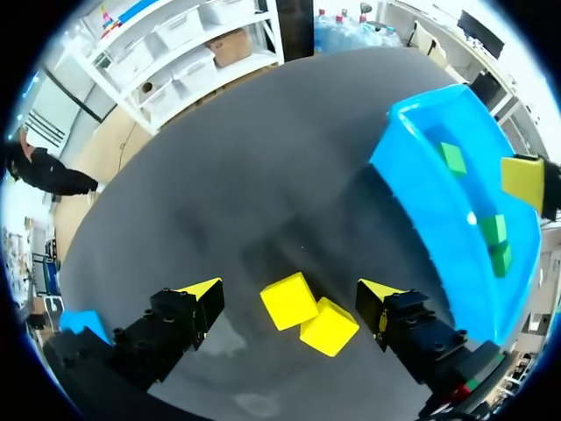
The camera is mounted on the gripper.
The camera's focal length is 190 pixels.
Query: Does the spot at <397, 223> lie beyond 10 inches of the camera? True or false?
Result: False.
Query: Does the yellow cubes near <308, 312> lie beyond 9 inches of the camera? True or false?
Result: False.
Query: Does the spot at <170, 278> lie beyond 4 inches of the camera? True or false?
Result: True.
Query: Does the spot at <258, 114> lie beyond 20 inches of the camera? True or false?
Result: False.
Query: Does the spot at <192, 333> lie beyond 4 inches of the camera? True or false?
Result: False.
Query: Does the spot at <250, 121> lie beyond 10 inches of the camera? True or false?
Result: False.
